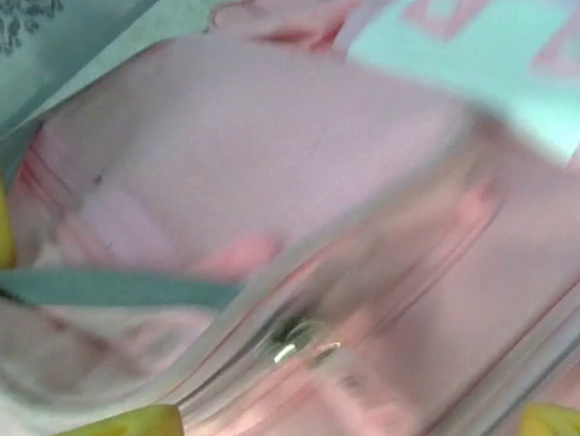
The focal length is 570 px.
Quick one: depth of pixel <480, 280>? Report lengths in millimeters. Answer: Approximately 154 mm.
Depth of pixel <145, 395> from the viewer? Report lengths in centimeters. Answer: Approximately 11.4 cm.
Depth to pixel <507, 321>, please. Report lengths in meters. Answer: Close to 0.151 m.
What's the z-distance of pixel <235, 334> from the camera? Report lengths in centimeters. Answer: It's roughly 12.0 cm from the lens.
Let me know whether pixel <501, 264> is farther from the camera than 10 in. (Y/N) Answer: N.
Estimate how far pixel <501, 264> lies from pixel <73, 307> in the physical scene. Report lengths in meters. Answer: About 0.113 m apart.
